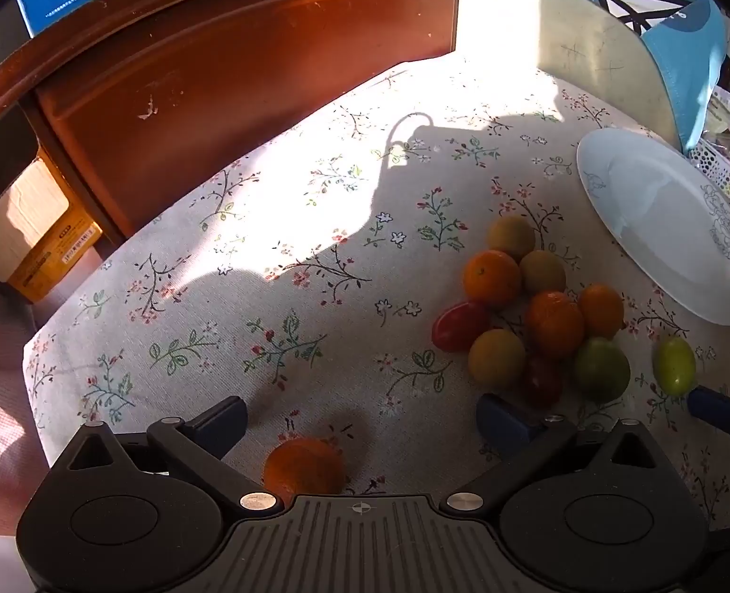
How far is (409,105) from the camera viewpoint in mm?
282

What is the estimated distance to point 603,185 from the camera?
21.0 centimetres

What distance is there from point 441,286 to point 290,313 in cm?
8.0

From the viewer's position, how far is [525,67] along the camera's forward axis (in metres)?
0.324

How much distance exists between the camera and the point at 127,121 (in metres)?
0.175

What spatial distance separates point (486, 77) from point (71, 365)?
44.6 cm

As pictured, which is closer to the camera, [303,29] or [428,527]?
[428,527]

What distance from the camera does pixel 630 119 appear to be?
0.269 meters

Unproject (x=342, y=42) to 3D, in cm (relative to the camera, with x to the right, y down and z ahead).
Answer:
(-2.0, -23.1, 26.0)

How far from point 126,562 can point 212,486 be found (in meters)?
0.029

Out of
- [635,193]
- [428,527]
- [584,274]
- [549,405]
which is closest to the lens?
[428,527]

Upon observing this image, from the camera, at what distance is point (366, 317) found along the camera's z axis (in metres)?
0.177

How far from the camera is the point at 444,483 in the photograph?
0.432 feet

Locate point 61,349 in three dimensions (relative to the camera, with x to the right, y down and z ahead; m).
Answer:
(-0.204, 0.032, 0.170)

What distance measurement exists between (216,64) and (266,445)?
248mm

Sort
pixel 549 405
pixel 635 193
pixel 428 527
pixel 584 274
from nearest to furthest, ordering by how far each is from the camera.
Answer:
1. pixel 428 527
2. pixel 549 405
3. pixel 584 274
4. pixel 635 193

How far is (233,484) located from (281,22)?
0.958 ft

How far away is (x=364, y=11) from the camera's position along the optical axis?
0.247 m

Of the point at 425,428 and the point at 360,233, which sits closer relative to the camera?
the point at 425,428

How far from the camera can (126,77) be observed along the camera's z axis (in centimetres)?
15.3

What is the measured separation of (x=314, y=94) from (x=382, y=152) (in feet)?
0.334

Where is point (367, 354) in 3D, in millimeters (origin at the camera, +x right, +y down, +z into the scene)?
(1, 28, 166)

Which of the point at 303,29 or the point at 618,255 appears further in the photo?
the point at 303,29
